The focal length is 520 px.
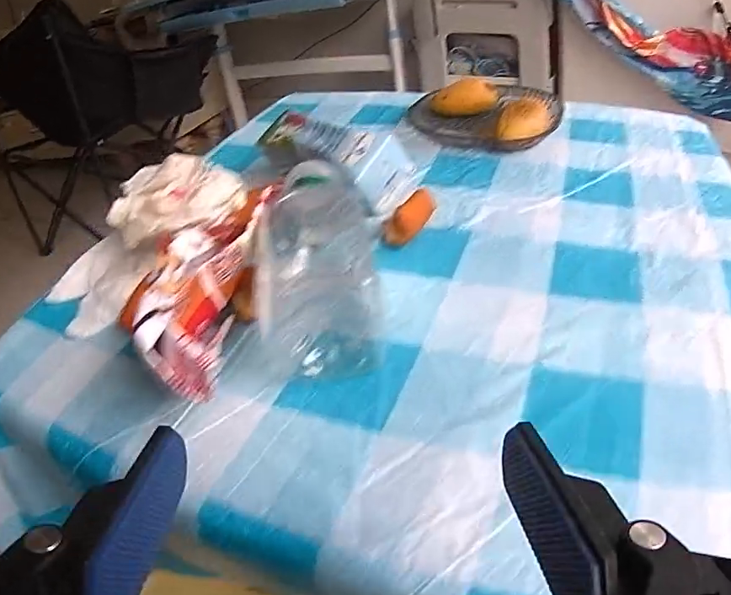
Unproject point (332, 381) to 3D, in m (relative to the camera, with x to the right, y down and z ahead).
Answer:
(-0.015, 0.039, 0.240)

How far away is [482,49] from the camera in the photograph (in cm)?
120.9

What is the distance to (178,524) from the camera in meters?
0.19

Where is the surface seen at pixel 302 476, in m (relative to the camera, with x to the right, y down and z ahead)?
(-0.025, 0.072, 0.198)

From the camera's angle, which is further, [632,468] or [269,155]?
[269,155]

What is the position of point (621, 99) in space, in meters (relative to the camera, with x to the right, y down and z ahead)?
(0.650, -0.501, 1.130)

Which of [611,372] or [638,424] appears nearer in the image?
[638,424]

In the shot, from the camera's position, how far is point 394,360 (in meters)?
0.25

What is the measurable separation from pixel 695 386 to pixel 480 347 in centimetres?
10.7

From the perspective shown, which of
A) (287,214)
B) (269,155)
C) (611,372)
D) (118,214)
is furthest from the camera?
(269,155)

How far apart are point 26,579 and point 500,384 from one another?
0.20 m

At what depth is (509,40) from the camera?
3.817 ft

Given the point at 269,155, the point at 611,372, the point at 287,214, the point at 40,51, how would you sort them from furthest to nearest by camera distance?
the point at 40,51 → the point at 269,155 → the point at 287,214 → the point at 611,372

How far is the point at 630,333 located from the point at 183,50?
1150 mm

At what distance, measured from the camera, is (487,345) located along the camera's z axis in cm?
24.5

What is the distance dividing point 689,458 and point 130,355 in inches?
11.07

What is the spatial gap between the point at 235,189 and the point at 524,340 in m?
0.19

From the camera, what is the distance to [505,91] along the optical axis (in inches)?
19.28

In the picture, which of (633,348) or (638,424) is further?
(633,348)

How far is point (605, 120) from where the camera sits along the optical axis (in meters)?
0.45

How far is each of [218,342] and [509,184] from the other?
241mm

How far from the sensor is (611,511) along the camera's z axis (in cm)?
7.9

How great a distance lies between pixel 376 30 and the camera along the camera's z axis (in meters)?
1.43
